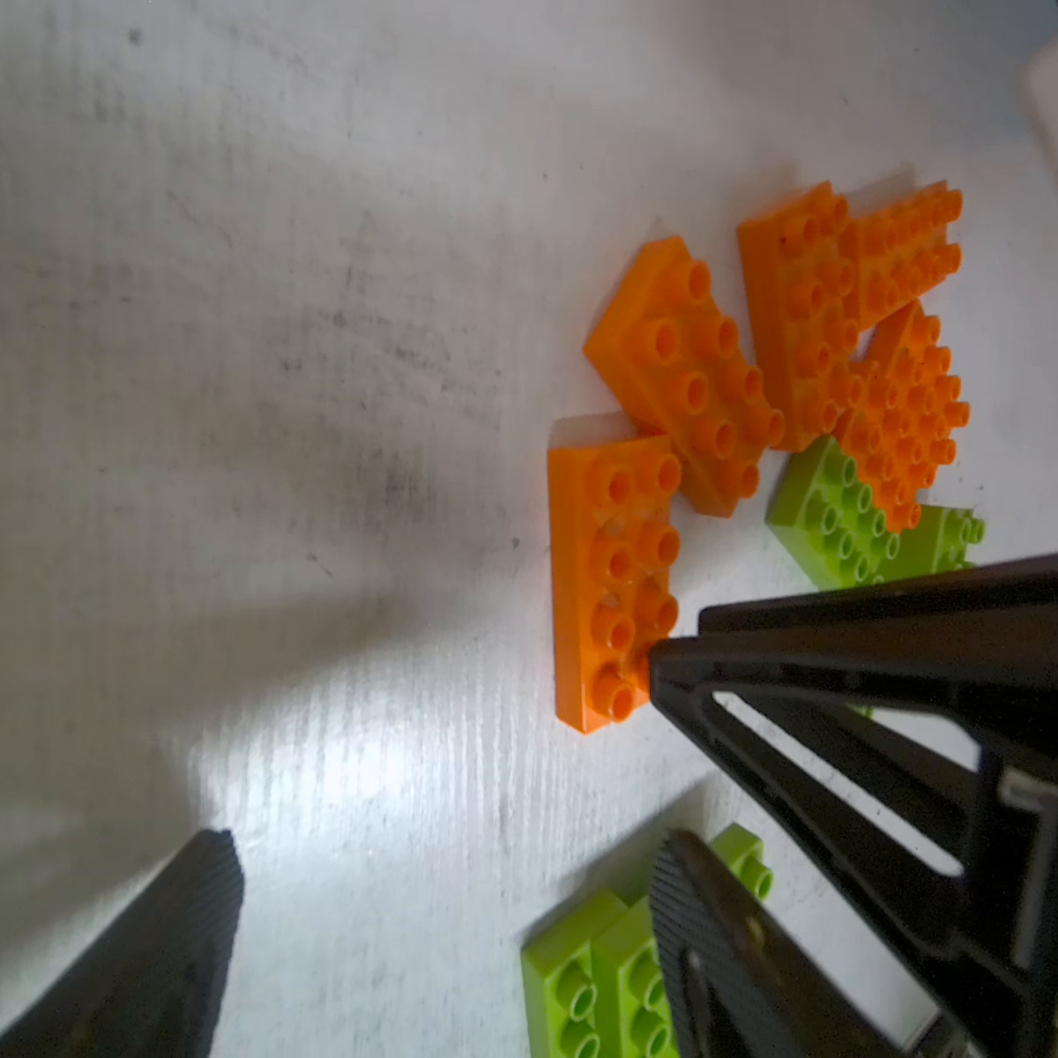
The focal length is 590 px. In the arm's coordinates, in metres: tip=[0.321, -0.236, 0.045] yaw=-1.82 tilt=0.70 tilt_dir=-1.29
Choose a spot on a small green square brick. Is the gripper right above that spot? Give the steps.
Small green square brick: pixel (823, 519)
Where the gripper would land: (363, 779)
Gap right in the image ≈ 0.145 m
Gap up in the image ≈ 0.040 m
Image right, in the arm's axes = (cos(yaw), sin(yaw)) = (cos(-1.82), sin(-1.82)) = (-0.247, -0.969)
Image up, in the arm's axes = (-sin(yaw), cos(yaw)) = (0.969, -0.247)
Move = gap right · image right + gap up · image up = 0.145 · (-0.247, -0.969) + 0.040 · (0.969, -0.247) = (0.003, -0.150) m
New position = tip + move = (0.321, -0.236) + (0.003, -0.150) = (0.324, -0.386) m
Length of the move = √(0.003² + (-0.150)²) = 0.150 m
Lined up (within 0.02 m)? 0.150 ≥ 0.02, so no
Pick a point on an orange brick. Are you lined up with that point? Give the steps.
Orange brick: pixel (676, 372)
Where the gripper would land: (363, 779)
Gap right in the image ≈ 0.075 m
Gap up in the image ≈ 0.077 m
Image right, in the arm's axes = (cos(yaw), sin(yaw)) = (cos(-1.82), sin(-1.82)) = (-0.247, -0.969)
Image up, in the arm's axes = (-sin(yaw), cos(yaw)) = (0.969, -0.247)
Move = gap right · image right + gap up · image up = 0.075 · (-0.247, -0.969) + 0.077 · (0.969, -0.247) = (0.056, -0.092) m
New position = tip + move = (0.321, -0.236) + (0.056, -0.092) = (0.377, -0.328) m
Length of the move = √(0.056² + (-0.092)²) = 0.108 m
Lined up (within 0.02 m)? 0.108 ≥ 0.02, so no
